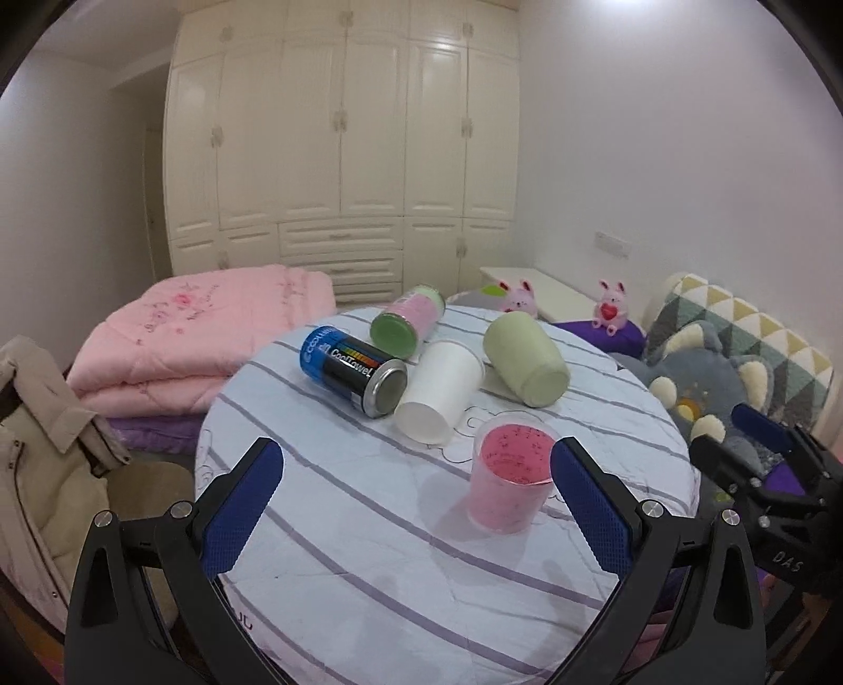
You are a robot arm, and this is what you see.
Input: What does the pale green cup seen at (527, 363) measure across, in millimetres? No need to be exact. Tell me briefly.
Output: roughly 73mm
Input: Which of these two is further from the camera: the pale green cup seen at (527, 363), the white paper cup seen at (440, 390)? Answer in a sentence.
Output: The pale green cup is farther.
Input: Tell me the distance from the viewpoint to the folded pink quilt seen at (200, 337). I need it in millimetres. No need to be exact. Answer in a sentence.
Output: The camera is 771mm from the folded pink quilt.
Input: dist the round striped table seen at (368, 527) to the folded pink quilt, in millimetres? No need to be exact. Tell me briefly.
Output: roughly 817mm
